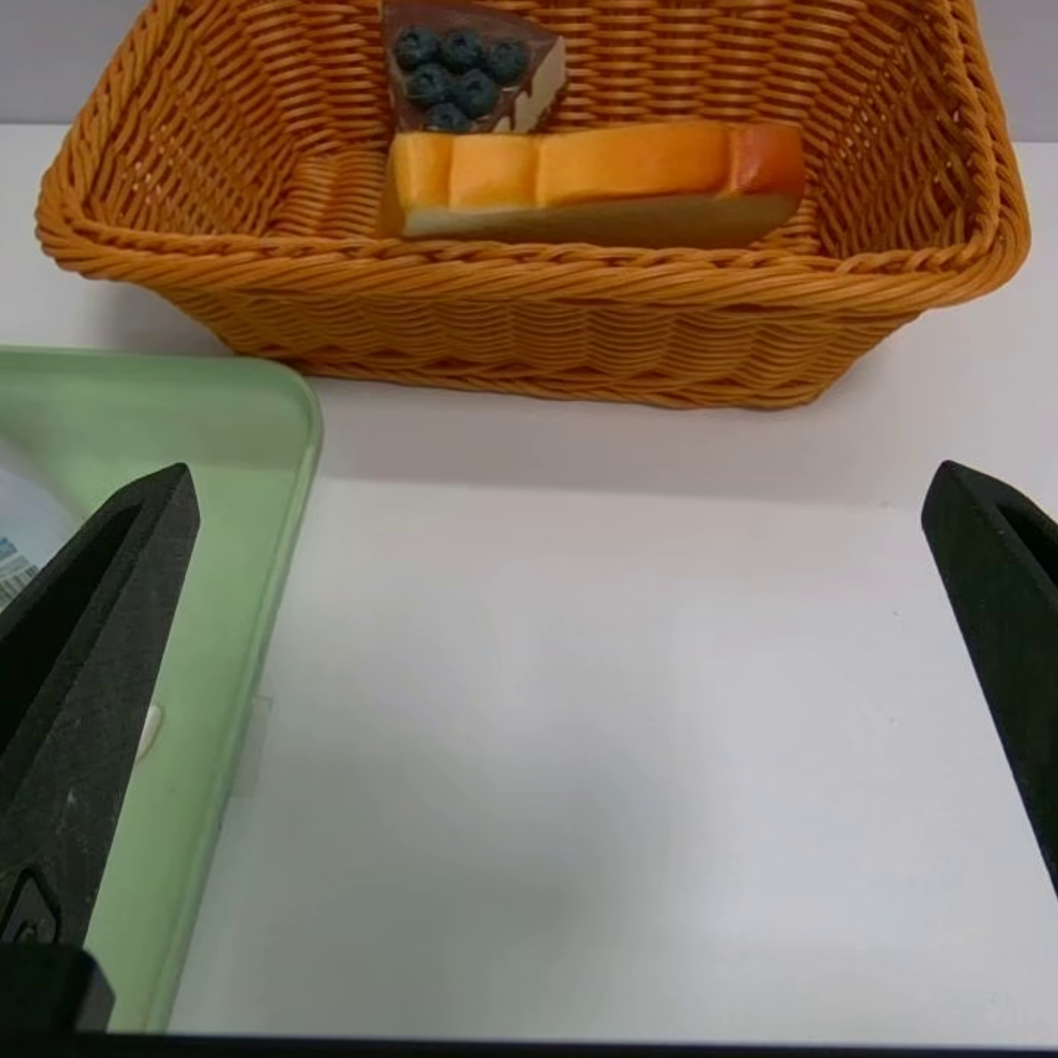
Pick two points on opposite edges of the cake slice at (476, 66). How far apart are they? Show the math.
Physical size ≈ 6.8 cm
Edges: (388, 66), (566, 66)
Size in pixels = 566 - 388 = 178 px
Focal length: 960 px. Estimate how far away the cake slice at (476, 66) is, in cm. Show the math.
Distance from the camera = focal length * physical size / size in pixels = 960 * 6.8 / 178 = 36.7 cm
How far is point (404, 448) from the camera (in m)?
0.346
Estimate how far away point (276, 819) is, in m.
0.271
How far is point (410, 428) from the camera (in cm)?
35.2
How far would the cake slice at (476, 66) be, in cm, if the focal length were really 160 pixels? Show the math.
Distance from the camera = focal length * physical size / size in pixels = 160 * 6.8 / 178 = 6.1 cm
